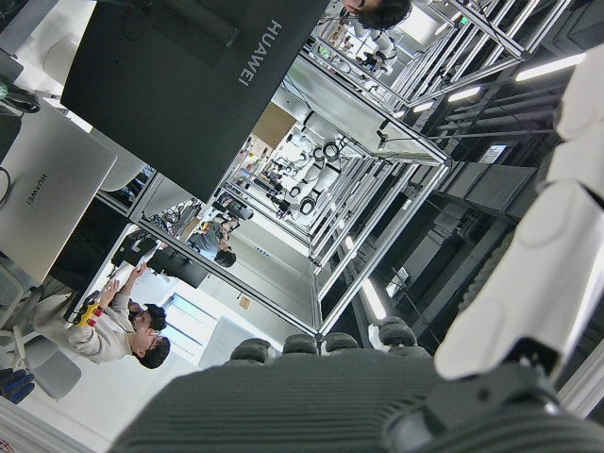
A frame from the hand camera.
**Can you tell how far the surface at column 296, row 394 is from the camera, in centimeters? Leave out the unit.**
18.0

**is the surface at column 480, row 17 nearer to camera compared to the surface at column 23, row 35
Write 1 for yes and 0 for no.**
0

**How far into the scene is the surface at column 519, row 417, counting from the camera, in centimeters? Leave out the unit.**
14.1

